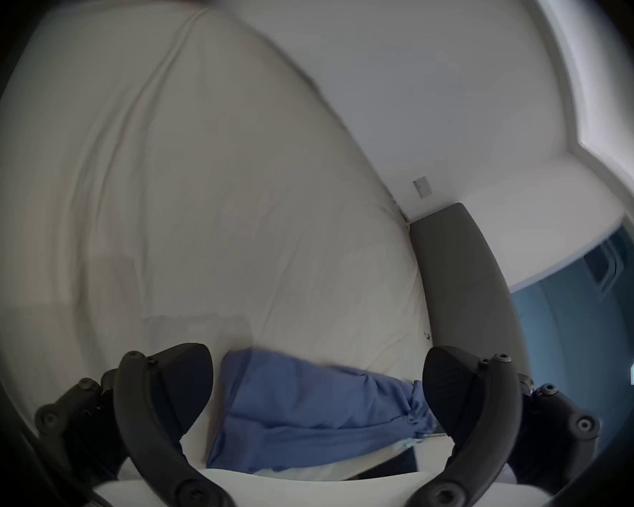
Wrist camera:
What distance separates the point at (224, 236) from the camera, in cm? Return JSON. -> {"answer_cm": 20.0}
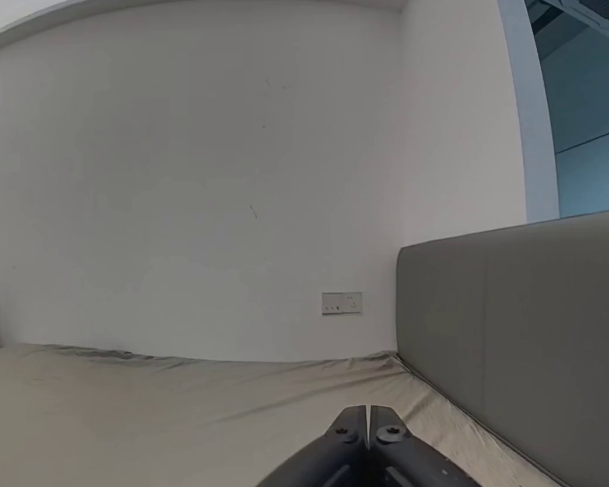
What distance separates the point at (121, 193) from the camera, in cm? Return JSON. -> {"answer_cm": 143.6}
